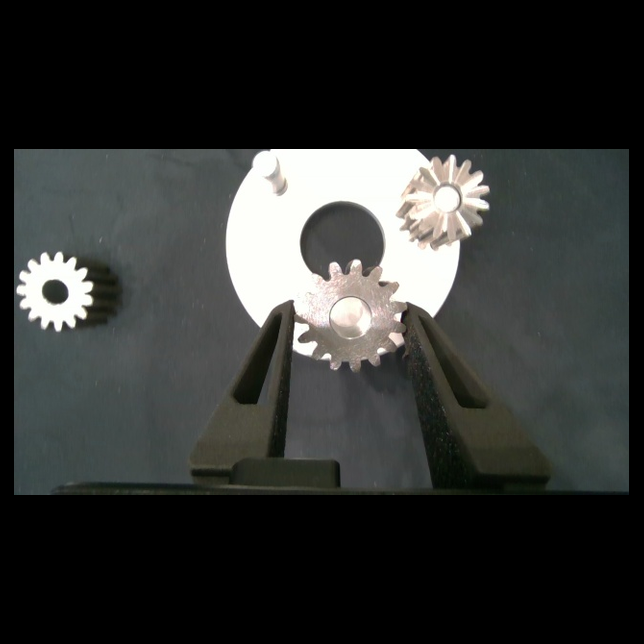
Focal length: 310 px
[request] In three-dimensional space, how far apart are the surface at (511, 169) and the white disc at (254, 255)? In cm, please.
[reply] 16.5
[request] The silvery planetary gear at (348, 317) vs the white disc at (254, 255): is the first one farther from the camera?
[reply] no
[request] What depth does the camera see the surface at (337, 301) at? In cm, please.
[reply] 11.3
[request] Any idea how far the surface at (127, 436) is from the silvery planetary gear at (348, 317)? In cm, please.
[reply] 17.3
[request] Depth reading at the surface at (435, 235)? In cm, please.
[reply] 15.5
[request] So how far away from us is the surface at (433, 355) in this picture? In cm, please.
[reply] 9.4
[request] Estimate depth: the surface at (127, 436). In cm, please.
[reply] 19.7
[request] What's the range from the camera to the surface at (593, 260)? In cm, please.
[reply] 19.2
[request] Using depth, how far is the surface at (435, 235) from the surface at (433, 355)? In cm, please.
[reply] 8.4
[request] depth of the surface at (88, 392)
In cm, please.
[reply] 19.6
